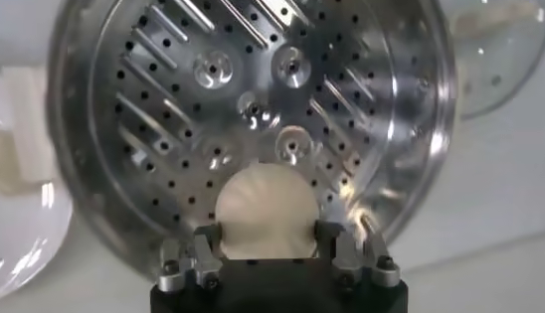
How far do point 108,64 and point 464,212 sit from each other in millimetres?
587

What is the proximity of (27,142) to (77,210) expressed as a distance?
0.194 ft

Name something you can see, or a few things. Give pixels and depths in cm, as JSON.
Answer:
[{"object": "tray", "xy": [249, 80], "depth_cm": 28.9}, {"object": "bun", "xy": [266, 210], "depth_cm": 22.9}]

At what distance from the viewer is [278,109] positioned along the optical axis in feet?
0.974

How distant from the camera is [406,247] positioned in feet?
1.837

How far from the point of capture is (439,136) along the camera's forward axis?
26.7cm

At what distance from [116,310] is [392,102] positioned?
46.3 cm

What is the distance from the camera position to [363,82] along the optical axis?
0.309 meters

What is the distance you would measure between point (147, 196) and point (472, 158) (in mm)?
519

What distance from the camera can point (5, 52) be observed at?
1.206ft

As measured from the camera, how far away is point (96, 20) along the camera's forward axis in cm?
23.3

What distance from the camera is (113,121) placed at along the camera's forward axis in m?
0.272

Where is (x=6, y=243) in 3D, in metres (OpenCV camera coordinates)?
(-0.343, 0.113, 0.404)

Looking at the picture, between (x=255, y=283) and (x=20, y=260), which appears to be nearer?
(x=255, y=283)

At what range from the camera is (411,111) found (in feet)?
0.968

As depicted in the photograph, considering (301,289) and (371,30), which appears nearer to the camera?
(301,289)

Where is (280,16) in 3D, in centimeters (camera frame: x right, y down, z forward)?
(0.7, -12.2, 28.6)

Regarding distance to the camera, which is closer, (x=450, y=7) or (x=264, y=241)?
(x=264, y=241)
